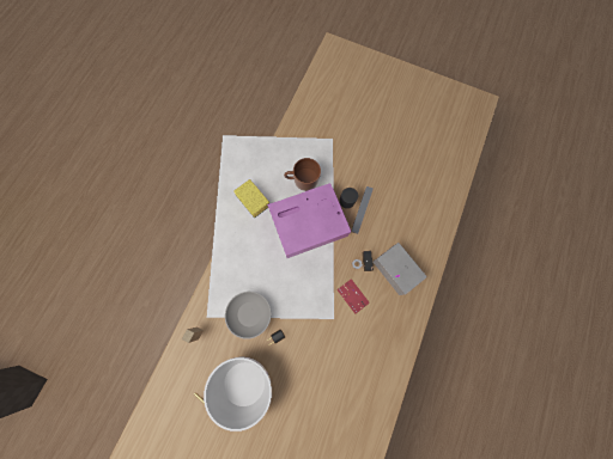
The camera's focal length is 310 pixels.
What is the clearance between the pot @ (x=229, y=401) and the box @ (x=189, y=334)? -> 3.6 in
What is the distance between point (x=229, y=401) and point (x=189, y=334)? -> 8.3 in
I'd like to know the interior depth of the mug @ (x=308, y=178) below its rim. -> 2.5 in
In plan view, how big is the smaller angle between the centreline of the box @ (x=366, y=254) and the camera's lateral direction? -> 87°
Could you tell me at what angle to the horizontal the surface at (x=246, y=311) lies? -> 1°
